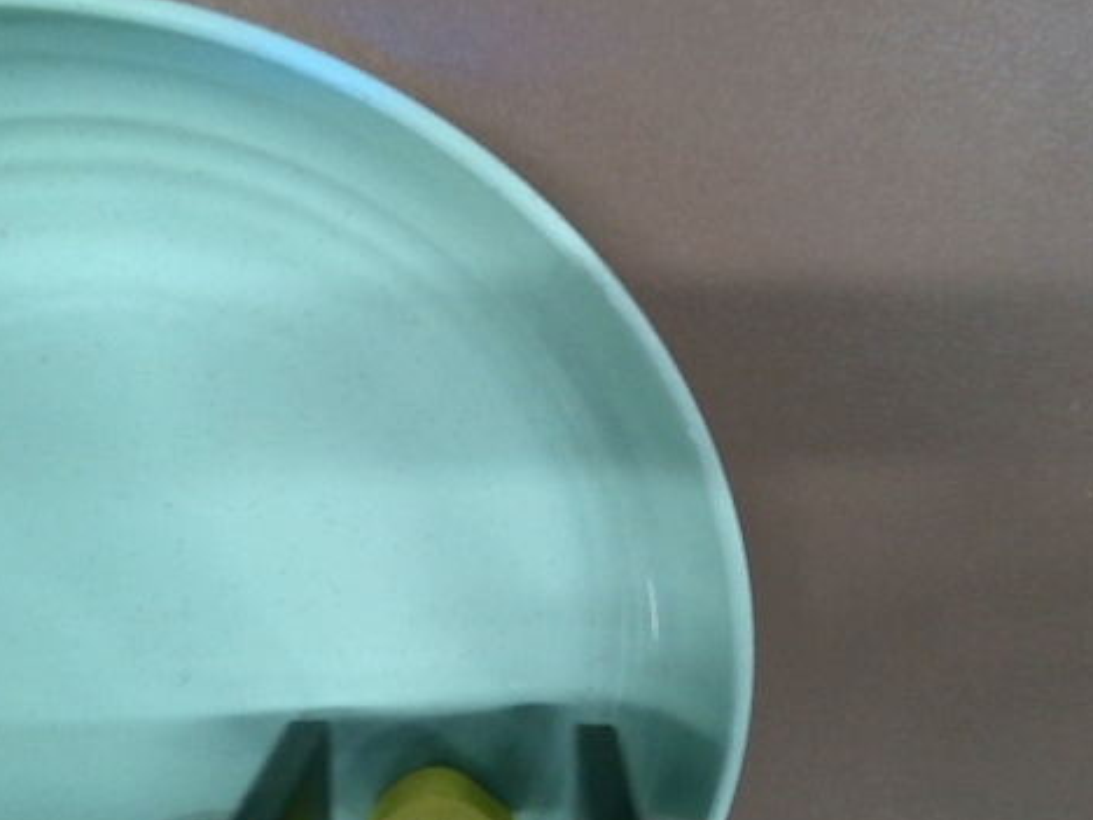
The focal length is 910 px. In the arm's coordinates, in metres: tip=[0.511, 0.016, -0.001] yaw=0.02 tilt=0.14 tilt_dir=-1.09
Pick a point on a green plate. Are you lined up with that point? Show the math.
Green plate: at (113, 421)
Going straight down, the gripper lands at: (455, 776)
Error right in the image ≈ -0.052 m
Error up in the image ≈ 0.067 m
Image right, in the arm's axes = (cos(yaw), sin(yaw)) = (cos(0.02), sin(0.02)) = (1.000, 0.020)
Image up, in the arm's axes = (-sin(yaw), cos(yaw)) = (-0.020, 1.000)
Move = error right × image right + error up × image up = -0.052 × (1.000, 0.020) + 0.067 × (-0.020, 1.000) = (-0.053, 0.066) m
Target = tip + move = (0.511, 0.016) + (-0.053, 0.066) = (0.458, 0.082) m
Length of the move = √((-0.053)² + 0.066²) = 0.085 m
Lined up (within 0.02 m)? 0.085 ≥ 0.02, so no
